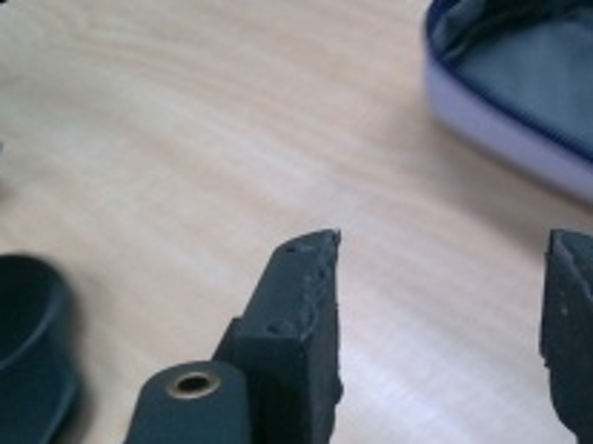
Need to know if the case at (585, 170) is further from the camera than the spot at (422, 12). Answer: Nope.
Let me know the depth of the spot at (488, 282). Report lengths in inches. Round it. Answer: 7 in.
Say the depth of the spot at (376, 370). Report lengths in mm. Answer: 168 mm.
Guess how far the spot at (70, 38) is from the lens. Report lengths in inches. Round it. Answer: 14 in.
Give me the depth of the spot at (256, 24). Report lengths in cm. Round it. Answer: 33 cm.
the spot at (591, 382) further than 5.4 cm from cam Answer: Yep.
